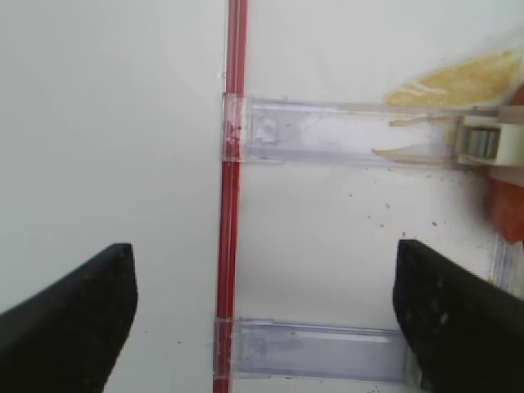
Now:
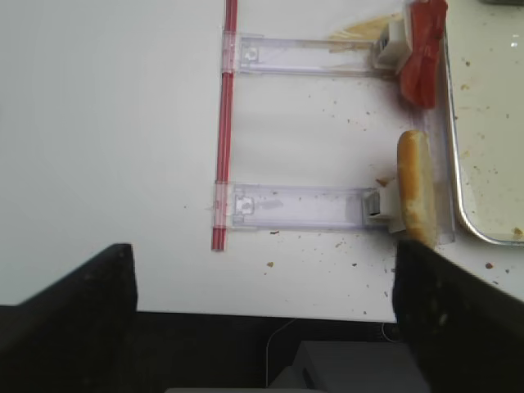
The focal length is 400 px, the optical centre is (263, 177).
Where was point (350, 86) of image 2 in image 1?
[413, 182]
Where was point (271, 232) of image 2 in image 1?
[286, 377]
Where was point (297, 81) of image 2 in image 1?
[335, 173]
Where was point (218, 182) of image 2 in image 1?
[219, 318]
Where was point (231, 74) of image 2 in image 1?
[236, 163]
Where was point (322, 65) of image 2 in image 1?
[376, 148]
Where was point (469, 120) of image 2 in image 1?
out of view
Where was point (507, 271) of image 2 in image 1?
out of view
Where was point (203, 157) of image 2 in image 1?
[198, 282]
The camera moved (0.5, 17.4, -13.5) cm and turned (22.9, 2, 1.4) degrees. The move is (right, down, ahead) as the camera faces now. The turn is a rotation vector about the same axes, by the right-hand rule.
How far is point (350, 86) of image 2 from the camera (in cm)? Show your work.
Match in image 1: (413, 182)
Lens distortion: small
Corrected for the turn = (413, 182) rotated by (-22.9, -2, -1.4) degrees = (412, 347)
Parallax in y = 347 - 86 = 261 px
Pixels from centre = 347 - 177 = 170 px
Depth = (focal length * move down - pixels from centre * move ahead) / parallax = (400 * 17.4 - 170 * (-13.5)) / 261 = (6960 - (-2295)) / 261 = 9255 / 261 = 35.5 cm
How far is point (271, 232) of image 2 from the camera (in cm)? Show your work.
Match in image 1: (286, 377)
Lens distortion: small
Corrected for the turn = (286, 377) rotated by (-22.9, -2, -1.4) degrees = (287, 643)
Parallax in y = 643 - 232 = 411 px
Pixels from centre = 643 - 177 = 466 px
Depth = (focal length * move down - pixels from centre * move ahead) / parallax = (400 * 17.4 - 466 * (-13.5)) / 411 = (6960 - (-6291)) / 411 = 13251 / 411 = 32.2 cm
